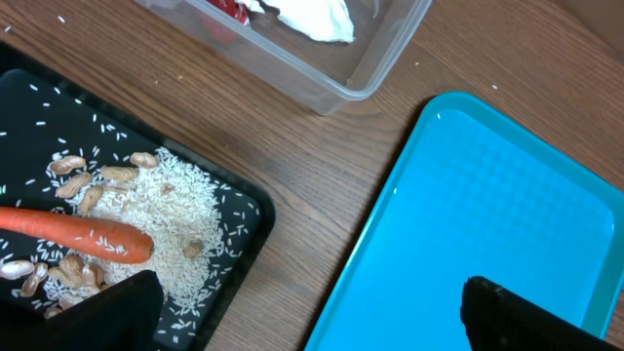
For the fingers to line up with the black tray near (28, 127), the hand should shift 24.1 cm to the left.
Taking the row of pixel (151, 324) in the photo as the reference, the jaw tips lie above it.
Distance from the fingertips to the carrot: 24.2 cm.
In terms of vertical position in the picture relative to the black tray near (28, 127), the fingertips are further down.
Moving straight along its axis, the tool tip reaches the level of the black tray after 18.6 cm.
